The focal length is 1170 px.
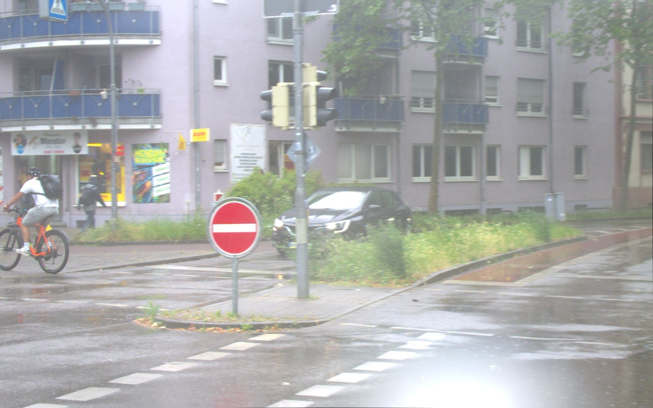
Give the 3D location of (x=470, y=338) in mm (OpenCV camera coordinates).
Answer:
(1575, 1490, 12582)

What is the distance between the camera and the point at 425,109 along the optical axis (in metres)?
45.0

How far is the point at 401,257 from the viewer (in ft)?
58.8

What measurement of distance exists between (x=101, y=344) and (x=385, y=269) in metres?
6.55

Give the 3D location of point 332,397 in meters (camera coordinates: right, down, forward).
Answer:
(0.08, 2.16, 12.82)

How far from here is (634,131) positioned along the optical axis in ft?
176

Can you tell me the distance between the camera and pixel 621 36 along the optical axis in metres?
45.2

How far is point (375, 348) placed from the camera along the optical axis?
505 inches

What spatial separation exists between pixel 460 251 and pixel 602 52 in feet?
113

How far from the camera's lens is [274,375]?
1280cm

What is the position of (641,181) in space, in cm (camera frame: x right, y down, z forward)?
(1476, -85, 5417)

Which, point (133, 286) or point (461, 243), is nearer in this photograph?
point (133, 286)

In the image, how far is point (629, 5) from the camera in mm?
46278

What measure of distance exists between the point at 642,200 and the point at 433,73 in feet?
47.3

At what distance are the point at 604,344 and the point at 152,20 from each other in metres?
29.0

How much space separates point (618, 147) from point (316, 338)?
42.6 meters

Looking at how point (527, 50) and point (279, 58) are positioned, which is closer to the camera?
point (279, 58)

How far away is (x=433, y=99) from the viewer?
45.3m

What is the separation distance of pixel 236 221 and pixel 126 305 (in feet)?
4.99

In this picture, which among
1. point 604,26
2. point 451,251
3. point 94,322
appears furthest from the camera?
point 604,26

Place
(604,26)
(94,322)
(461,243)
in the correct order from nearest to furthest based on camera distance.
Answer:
(94,322) < (461,243) < (604,26)

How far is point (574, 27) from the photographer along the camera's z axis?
2003 inches
